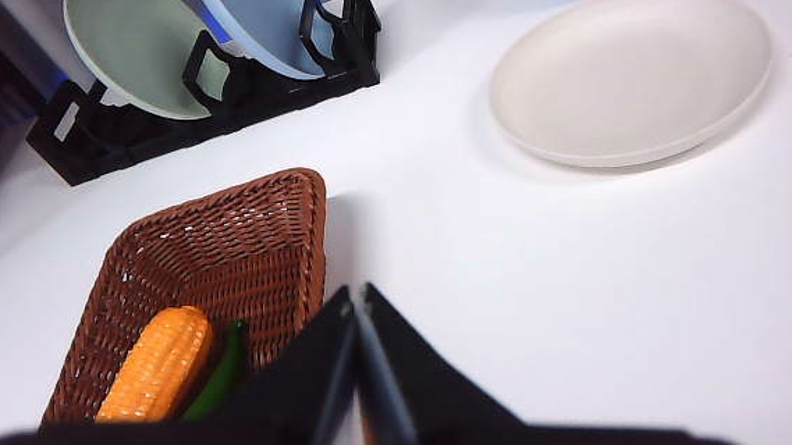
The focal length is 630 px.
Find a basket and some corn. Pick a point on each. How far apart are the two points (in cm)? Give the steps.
Basket: pixel (237, 252), depth ≈ 51.6 cm
Corn: pixel (156, 376), depth ≈ 40.5 cm
Offset in the image plane ≈ 7.3 cm
Depth offset = 51.6 - 40.5 = 11.1 cm
Distance = sqrt(offset in the image plane^2 + depth offset^2) = sqrt(7.3^2 + 11.1^2) = 13.3 cm
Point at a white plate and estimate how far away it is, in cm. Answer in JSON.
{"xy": [632, 77], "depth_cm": 49.6}
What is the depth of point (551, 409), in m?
0.35
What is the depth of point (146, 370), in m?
0.41
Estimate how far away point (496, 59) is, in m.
0.59
